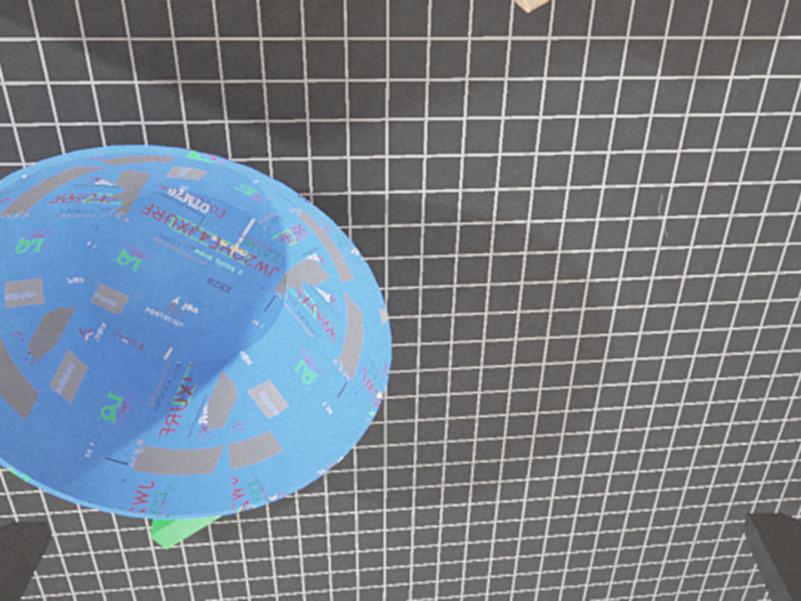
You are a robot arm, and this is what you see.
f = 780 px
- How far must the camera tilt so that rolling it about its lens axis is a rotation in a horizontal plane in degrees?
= 32
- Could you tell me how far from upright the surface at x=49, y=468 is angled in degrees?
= 21
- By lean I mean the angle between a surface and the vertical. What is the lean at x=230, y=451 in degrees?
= 33
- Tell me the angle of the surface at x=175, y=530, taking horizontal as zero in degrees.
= 1
